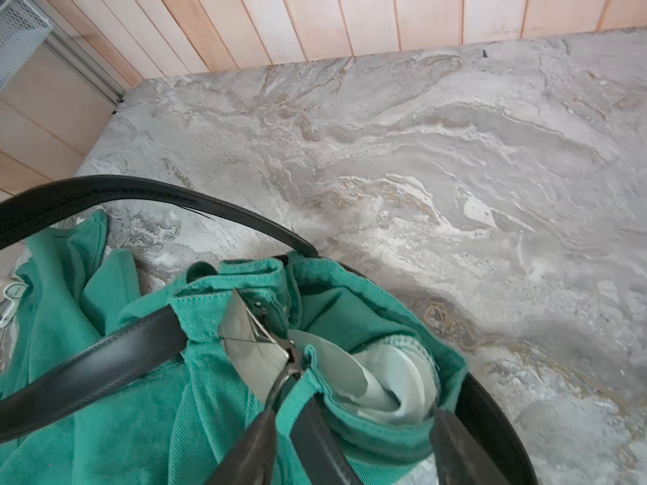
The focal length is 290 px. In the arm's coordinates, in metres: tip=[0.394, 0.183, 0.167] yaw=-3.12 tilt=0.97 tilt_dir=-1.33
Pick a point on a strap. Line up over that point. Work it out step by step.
Strap: at (128, 353)
Going straight down, the gripper lands at: (419, 424)
Error right in the picture: about -0.168 m
Error up in the picture: about 0.038 m
Picture right, in the arm's axes = (cos(yaw), sin(yaw)) = (cos(-3.12), sin(-3.12)) = (-1.000, -0.022)
Picture up, in the arm's axes = (-sin(yaw), cos(yaw)) = (0.022, -1.000)
Move = error right * picture right + error up * picture up = -0.168 * (-1.000, -0.022) + 0.038 * (0.022, -1.000) = (0.169, -0.034) m
Goal = tip + move = (0.394, 0.183) + (0.169, -0.034) = (0.563, 0.149) m
Length of the move = sqrt(0.169^2 + (-0.034)^2) = 0.172 m
Lined up to begin with (within 0.02 m)? 0.172 >= 0.02, so no
